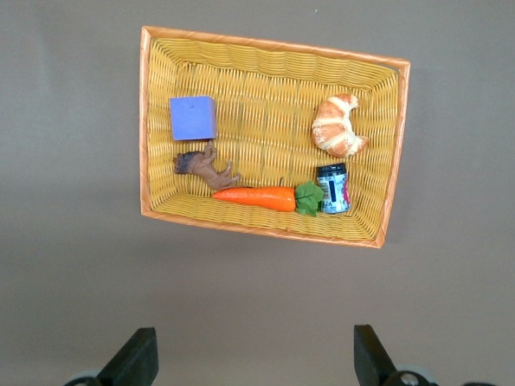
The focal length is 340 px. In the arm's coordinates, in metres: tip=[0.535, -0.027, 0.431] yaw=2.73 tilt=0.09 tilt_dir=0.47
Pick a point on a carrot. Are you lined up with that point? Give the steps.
Carrot: at (278, 198)
Spot straight below the gripper: (283, 201)
Gap right in the picture: about -0.009 m
Gap up in the picture: about 0.005 m
Picture right, in the arm's axes = (cos(yaw), sin(yaw)) = (cos(2.73), sin(2.73)) = (-0.916, 0.400)
Picture up, in the arm's axes = (-sin(yaw), cos(yaw)) = (-0.400, -0.916)
Move = gap right * picture right + gap up * picture up = -0.009 * (-0.916, 0.400) + 0.005 * (-0.400, -0.916) = (0.006, -0.008) m
Goal = tip + move = (0.535, -0.027) + (0.006, -0.008) = (0.541, -0.035) m
Distance to move = sqrt(0.006^2 + (-0.008)^2) = 0.010 m
Lined up (within 0.02 m)? 0.010 < 0.02, so yes
